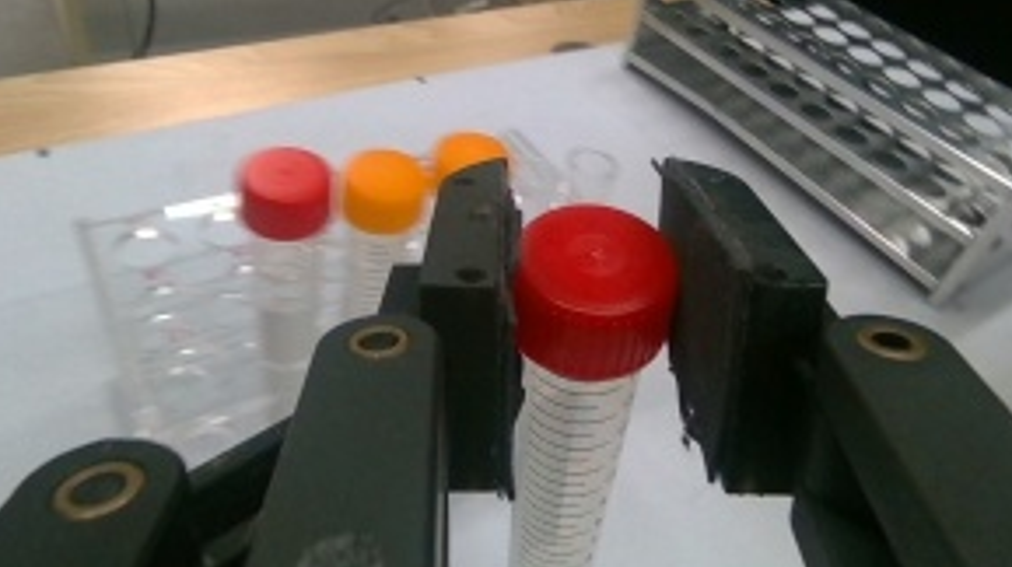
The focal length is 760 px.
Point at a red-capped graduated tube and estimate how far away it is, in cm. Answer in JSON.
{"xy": [597, 271], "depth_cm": 9.6}
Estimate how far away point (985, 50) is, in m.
1.072
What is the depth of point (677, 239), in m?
0.101
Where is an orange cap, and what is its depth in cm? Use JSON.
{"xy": [386, 187], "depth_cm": 17.8}
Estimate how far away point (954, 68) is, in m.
0.411
